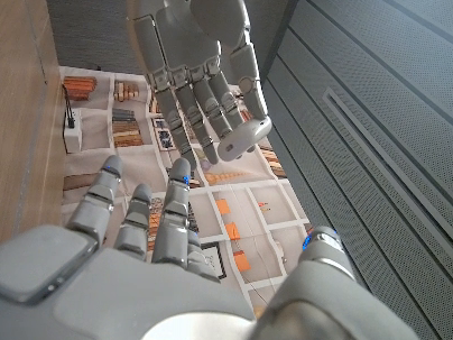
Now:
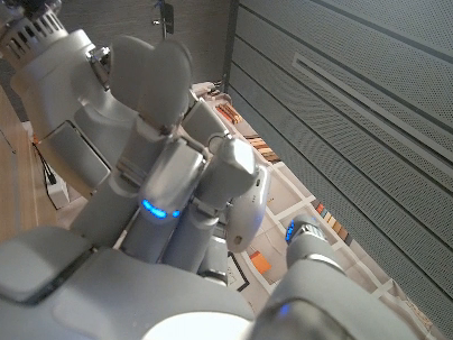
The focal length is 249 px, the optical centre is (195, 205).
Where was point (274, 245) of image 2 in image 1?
[258, 249]
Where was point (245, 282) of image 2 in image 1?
[222, 273]
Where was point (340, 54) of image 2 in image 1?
[369, 101]
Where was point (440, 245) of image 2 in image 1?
[414, 307]
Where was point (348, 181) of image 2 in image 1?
[345, 222]
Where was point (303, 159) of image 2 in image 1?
[308, 189]
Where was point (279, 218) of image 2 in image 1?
[271, 228]
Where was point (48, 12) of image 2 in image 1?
out of view
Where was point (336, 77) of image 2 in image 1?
[360, 122]
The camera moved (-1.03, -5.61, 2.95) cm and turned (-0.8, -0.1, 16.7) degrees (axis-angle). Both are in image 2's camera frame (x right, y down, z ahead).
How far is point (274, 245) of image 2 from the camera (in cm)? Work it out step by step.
Match in image 1: (258, 249)
Lens distortion: small
Without the rotation = (258, 249) rotated by (0.8, 0.1, -16.7) degrees = (268, 226)
Shift in y = 226 - 245 = -19 px
Pixels from centre = 226 - 205 = 21 px
Depth = (focal length × move down - pixels from centre × move ahead) / shift = (249 × (-5.61) - 21 × 2.95) / (-19) = (-1396.89 - 61.95) / (-19) = -1458.84 / (-19) = 76.8 cm
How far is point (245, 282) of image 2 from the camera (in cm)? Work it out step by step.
Match in image 1: (222, 273)
Lens distortion: small, but non-square pixels can throw off triangulation
Depth by eye ≈ 70.6 cm
